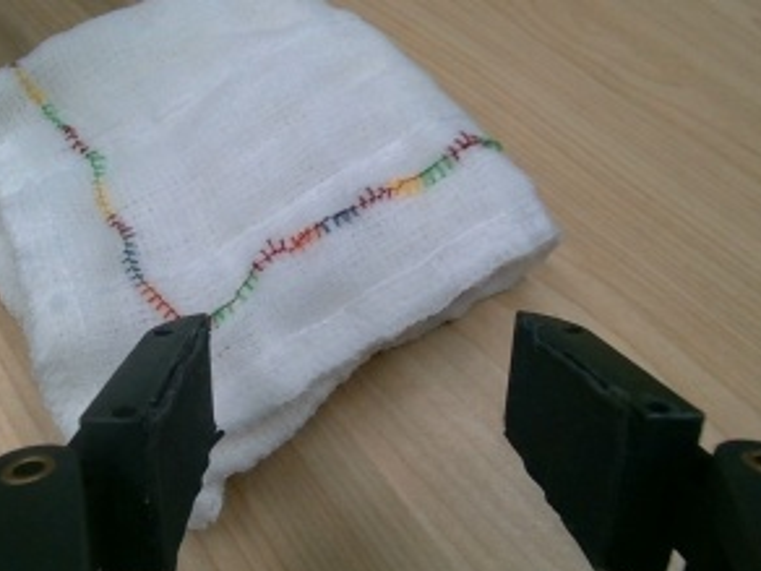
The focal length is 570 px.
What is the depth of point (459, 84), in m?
0.208
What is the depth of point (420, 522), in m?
0.132
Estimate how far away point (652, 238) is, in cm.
17.5
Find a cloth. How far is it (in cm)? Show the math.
Position in the image: (215, 162)
Edge pixels: (32, 345), (401, 55)
Size in pixels = √((401 − 32)² + (345 − 55)²) = 469 px
True size ≈ 12.3 cm
Depth = focal length × true size ÷ size in pixels = 570 × 12.3 ÷ 469 = 14.9 cm
